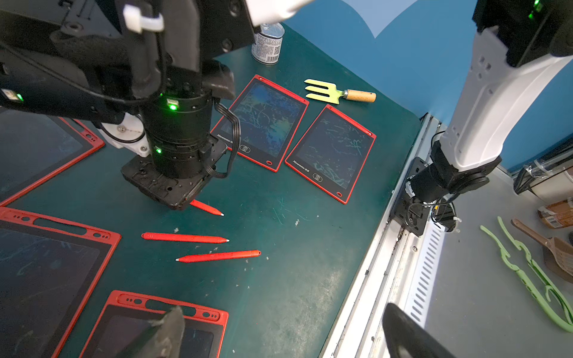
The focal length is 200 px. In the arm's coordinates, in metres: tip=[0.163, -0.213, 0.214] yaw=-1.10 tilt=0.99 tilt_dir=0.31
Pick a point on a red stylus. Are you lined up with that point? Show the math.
Red stylus: at (253, 252)
Spot straight below the gripper: (246, 312)
Gap right in the image ≈ 0.005 m
Gap up in the image ≈ 0.072 m
Image right, in the arm's axes = (cos(yaw), sin(yaw)) = (cos(-1.10), sin(-1.10)) = (0.454, -0.891)
Image up, in the arm's axes = (-sin(yaw), cos(yaw)) = (0.891, 0.454)
Move = gap right · image right + gap up · image up = 0.005 · (0.454, -0.891) + 0.072 · (0.891, 0.454) = (0.066, 0.028) m
New position = tip + move = (0.163, -0.213) + (0.066, 0.028) = (0.229, -0.185) m
Length of the move = √(0.066² + 0.028²) = 0.072 m
Lined up (within 0.02 m)? 0.072 ≥ 0.02, so no
